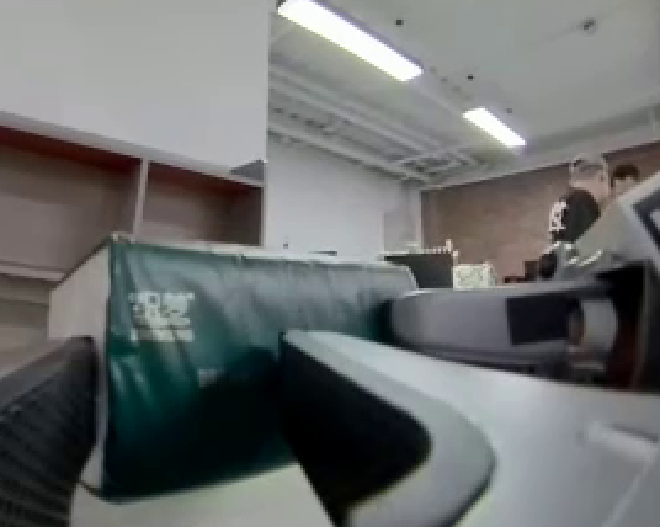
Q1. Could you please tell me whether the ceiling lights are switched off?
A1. No, the ceiling lights are on.

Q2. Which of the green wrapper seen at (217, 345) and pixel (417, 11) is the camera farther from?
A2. Pixel (417, 11).

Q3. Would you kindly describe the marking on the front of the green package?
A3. It has pale, blurry printed characters near its left side.

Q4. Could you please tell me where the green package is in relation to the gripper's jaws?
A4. Between the gripper's jaws.

